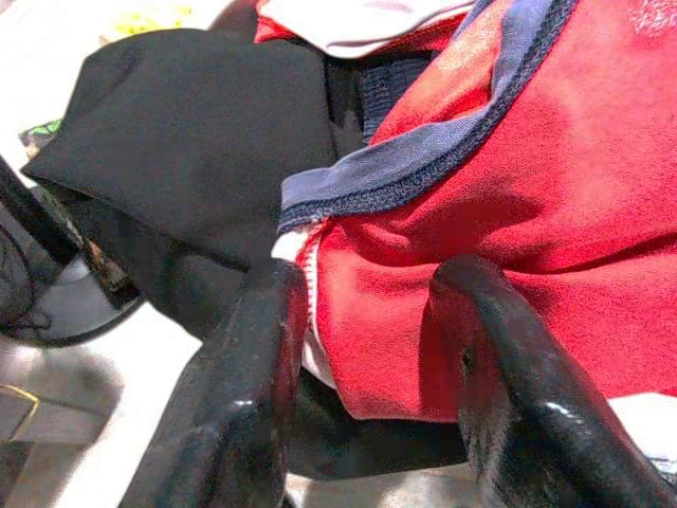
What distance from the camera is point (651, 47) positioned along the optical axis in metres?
0.093

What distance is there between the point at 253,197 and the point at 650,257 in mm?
139

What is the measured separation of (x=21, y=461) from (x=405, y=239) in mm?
741

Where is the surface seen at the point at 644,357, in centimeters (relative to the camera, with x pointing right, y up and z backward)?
(6.5, -2.2, -9.2)

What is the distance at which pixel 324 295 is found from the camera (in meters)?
0.122

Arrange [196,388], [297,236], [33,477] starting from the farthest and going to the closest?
[33,477]
[297,236]
[196,388]

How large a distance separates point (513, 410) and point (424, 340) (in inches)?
1.89

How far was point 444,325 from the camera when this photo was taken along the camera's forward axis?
9.1 centimetres

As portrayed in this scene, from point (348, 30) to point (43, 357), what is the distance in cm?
73.7

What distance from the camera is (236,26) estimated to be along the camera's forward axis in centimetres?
23.9

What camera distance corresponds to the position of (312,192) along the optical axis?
5.53 inches

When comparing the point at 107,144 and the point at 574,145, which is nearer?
the point at 574,145

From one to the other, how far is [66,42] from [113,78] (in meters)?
0.860

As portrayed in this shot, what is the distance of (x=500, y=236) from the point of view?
0.340ft

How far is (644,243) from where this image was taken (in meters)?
0.096

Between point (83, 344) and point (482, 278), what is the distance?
777mm

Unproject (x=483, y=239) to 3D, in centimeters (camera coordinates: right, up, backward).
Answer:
(3.5, 0.4, -10.7)

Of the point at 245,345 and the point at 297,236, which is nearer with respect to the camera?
the point at 245,345

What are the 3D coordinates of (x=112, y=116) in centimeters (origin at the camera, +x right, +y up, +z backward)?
(-10.4, 6.2, -19.2)

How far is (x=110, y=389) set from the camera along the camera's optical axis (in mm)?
674

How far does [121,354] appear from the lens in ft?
2.289

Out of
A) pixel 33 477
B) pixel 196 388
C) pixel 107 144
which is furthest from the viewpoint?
pixel 33 477

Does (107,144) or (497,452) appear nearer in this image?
(497,452)
